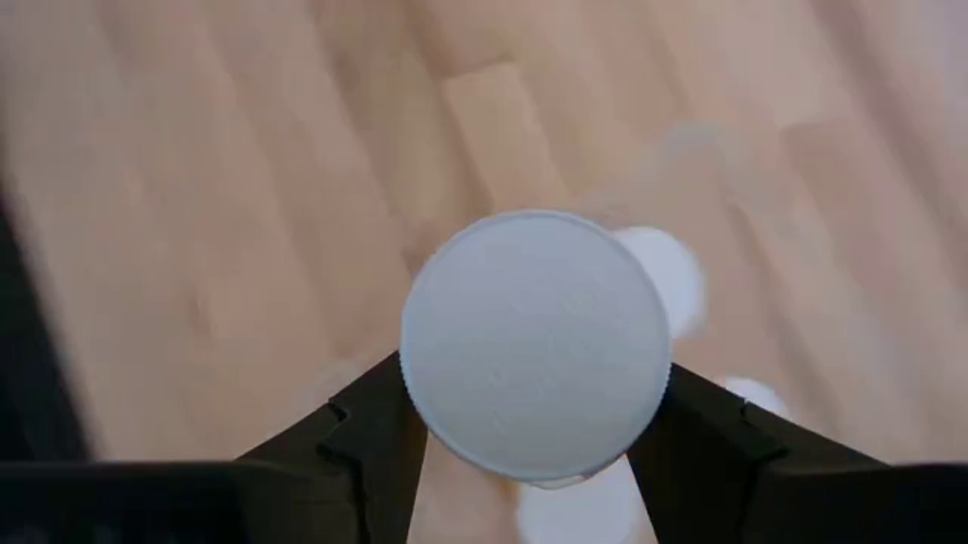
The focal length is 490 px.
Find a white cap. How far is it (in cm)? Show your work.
Position in the image: (536, 349)
Opposite edges: (440, 250), (631, 441)
Span in the image = √((631 - 440)² + (441 - 250)²) = 270 px
Physical span ≈ 4.5 cm
Depth = focal length · physical span / span in the image = 490 · 4.5 / 270 = 8.2 cm
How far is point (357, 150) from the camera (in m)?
0.245
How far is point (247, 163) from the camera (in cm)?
23.4
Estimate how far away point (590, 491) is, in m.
0.242
